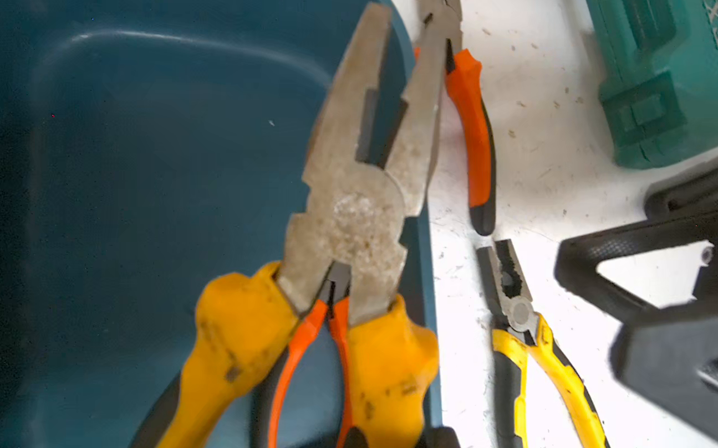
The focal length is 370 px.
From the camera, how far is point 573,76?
27.6 centimetres

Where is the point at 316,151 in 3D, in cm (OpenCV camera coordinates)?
(-0.9, -1.5, 8.6)

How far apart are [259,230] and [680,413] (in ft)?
0.565

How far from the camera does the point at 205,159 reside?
0.625ft

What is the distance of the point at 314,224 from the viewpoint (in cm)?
8.6

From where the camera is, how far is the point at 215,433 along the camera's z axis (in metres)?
0.175

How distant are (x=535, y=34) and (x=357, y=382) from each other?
28.7 cm

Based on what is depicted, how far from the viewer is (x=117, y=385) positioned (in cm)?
16.8

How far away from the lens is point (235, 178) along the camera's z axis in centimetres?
19.3

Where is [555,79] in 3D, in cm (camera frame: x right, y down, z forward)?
(15.0, -10.3, 27.0)

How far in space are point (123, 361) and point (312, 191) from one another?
5.38 inches

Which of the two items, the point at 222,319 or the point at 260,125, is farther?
the point at 260,125

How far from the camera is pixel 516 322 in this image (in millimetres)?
214

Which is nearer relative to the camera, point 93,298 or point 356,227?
point 356,227

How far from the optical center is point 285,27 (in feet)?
0.631

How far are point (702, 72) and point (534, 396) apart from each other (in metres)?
0.245

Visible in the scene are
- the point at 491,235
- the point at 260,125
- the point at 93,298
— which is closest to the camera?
the point at 93,298

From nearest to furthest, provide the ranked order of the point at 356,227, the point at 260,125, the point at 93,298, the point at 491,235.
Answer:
1. the point at 356,227
2. the point at 93,298
3. the point at 260,125
4. the point at 491,235

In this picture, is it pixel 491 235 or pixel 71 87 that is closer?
pixel 71 87

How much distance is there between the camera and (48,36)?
0.175 meters

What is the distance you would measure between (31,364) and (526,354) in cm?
23.6

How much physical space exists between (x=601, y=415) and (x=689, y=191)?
0.188 metres

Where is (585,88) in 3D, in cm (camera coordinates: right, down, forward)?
(17.9, -10.0, 27.8)
